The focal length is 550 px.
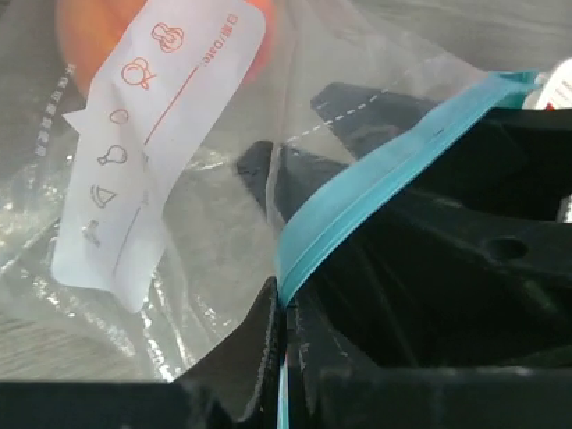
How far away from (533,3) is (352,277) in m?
0.474

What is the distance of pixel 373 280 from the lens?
14.8 cm

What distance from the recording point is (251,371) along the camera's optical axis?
86 mm

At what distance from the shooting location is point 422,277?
143 millimetres

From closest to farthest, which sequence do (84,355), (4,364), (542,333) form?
(542,333) < (4,364) < (84,355)

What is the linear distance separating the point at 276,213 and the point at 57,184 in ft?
0.394

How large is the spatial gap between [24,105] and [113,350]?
12.6 centimetres

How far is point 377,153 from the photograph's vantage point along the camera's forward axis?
14.1 centimetres

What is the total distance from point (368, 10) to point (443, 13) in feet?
0.302

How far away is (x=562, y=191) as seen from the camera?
0.176 meters

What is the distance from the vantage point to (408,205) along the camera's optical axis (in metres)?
0.137

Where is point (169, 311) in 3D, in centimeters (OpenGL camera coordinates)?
(-5.8, -4.8, -27.1)

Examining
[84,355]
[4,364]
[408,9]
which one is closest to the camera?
[4,364]

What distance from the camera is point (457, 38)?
432mm

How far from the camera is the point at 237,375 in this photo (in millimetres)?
85

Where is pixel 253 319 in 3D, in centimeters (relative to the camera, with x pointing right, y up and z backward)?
(-0.7, -2.2, -11.4)

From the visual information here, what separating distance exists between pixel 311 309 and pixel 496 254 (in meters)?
0.044

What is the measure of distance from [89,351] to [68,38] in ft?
0.479

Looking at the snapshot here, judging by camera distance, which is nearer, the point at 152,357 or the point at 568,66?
the point at 152,357

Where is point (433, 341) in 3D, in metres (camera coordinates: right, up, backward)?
(0.041, -0.035, -0.149)

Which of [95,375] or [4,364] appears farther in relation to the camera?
[95,375]

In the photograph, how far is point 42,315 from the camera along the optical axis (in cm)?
24.3

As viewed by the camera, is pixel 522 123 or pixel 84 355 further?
pixel 84 355
